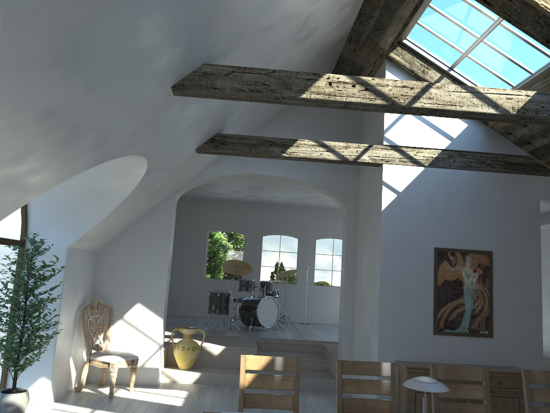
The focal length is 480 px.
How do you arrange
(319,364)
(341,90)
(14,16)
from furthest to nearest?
(319,364)
(341,90)
(14,16)

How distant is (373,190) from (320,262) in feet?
20.2

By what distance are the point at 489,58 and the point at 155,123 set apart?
152 inches

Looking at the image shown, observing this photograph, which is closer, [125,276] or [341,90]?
[341,90]

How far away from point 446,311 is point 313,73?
3438 mm

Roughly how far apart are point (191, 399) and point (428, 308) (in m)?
3.18

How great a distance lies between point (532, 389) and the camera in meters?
3.74

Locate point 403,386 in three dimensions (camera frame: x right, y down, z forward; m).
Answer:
(1.46, 2.05, 5.41)

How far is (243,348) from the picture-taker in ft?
24.5

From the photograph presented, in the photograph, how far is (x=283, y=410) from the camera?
19.1ft

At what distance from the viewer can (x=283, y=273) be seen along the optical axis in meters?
10.4

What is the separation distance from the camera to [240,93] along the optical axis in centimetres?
396

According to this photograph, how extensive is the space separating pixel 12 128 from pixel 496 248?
5.39 m

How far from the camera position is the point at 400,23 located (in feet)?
17.7

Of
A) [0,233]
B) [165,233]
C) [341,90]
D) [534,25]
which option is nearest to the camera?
[341,90]

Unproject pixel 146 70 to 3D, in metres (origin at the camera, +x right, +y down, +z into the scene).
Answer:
(-0.92, -0.97, 3.42)

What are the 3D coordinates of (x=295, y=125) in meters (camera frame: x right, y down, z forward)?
(0.31, -1.24, 7.30)

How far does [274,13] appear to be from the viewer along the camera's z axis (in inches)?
161

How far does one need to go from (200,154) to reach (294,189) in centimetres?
410

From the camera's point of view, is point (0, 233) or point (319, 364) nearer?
point (0, 233)

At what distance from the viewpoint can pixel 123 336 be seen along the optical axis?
671 centimetres

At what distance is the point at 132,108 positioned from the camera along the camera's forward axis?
3775 mm

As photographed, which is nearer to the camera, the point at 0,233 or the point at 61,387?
the point at 0,233
